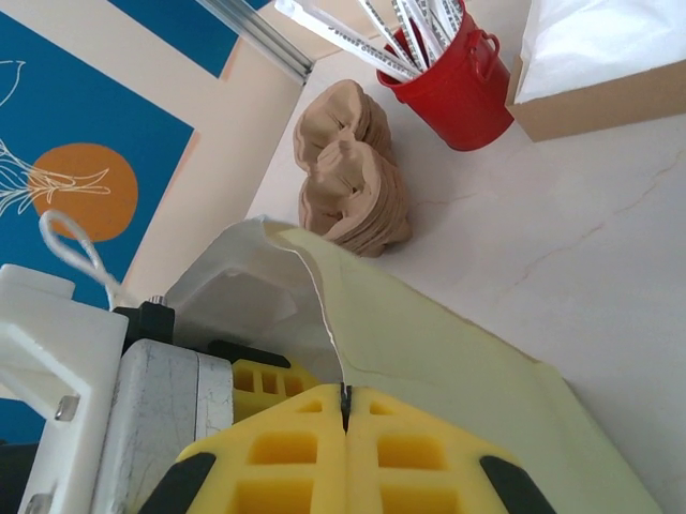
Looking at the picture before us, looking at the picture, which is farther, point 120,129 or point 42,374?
point 120,129

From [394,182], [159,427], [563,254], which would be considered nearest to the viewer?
[159,427]

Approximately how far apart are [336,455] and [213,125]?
83.1 cm

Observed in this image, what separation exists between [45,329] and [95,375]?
0.015 meters

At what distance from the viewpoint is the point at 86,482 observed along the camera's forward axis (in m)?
0.075

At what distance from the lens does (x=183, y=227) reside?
795 mm

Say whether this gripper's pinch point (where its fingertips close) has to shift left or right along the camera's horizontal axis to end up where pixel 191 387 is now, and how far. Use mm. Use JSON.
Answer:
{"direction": "left", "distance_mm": 35}

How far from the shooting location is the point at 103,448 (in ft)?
0.263

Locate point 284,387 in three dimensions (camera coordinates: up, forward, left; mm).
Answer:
(-55, 178, 24)

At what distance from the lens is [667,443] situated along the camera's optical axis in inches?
9.61

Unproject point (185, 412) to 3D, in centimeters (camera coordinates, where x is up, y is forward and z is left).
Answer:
(-3.3, 8.9, 3.3)

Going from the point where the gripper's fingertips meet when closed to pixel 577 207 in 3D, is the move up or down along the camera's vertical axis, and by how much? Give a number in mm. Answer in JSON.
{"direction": "up", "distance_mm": 74}

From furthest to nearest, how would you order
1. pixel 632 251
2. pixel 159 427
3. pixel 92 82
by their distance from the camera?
pixel 92 82 → pixel 632 251 → pixel 159 427

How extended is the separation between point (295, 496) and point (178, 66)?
837 millimetres

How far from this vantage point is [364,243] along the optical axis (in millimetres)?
419

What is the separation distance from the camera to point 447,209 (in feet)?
1.427

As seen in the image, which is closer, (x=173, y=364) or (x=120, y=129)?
(x=173, y=364)

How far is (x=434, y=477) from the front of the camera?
0.194 feet

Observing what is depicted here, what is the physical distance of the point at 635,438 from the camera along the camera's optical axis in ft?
0.837

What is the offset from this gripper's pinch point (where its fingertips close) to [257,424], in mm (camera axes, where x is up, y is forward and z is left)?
(4, -21, 16)

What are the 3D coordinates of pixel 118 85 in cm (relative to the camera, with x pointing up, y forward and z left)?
(28.7, 69.6, 37.1)

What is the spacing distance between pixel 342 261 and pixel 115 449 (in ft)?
0.271

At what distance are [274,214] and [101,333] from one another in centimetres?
61.0

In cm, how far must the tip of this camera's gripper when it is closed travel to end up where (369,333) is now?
3.1

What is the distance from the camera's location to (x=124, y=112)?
70.7cm

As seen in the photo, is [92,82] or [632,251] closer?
[632,251]

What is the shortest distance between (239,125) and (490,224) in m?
0.610
